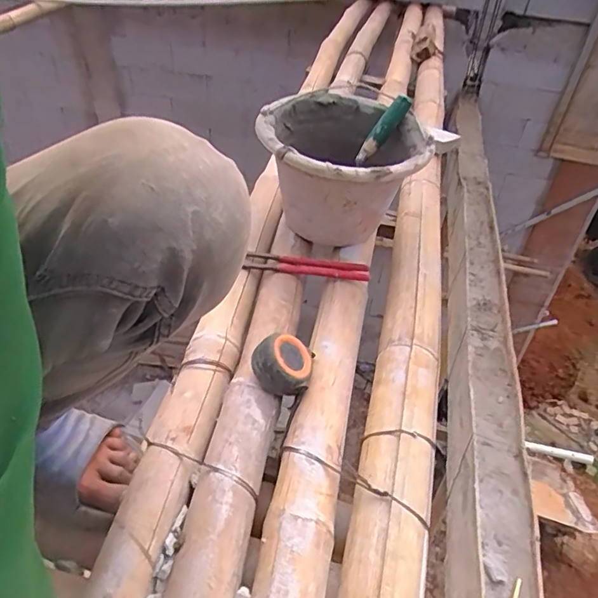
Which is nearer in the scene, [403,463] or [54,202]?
[54,202]

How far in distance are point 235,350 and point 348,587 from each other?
0.300m

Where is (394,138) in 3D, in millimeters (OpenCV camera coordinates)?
(154, -259, 813)

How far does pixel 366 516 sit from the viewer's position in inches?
19.19

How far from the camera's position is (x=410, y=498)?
49.1cm

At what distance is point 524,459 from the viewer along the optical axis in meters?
1.217

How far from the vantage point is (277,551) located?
44.8 centimetres

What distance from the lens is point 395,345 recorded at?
25.35 inches

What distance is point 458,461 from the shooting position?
54.51 inches

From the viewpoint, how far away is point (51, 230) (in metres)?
0.266

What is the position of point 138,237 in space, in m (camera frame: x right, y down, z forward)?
(-0.082, -0.031, 0.258)

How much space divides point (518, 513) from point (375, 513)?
819mm

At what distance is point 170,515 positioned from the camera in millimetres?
476

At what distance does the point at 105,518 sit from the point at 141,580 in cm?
11.4

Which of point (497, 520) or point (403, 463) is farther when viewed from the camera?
point (497, 520)

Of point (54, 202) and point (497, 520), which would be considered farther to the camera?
point (497, 520)

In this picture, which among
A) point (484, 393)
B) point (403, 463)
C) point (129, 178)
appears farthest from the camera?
point (484, 393)

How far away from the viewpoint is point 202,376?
0.596 metres

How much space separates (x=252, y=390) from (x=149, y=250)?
34.1cm

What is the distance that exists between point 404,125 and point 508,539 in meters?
0.892

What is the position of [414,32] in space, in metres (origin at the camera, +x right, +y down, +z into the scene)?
(0.382, -0.880, 1.660)

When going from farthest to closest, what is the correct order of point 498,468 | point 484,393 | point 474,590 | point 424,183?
point 484,393
point 498,468
point 474,590
point 424,183

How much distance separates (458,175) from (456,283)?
0.749 metres
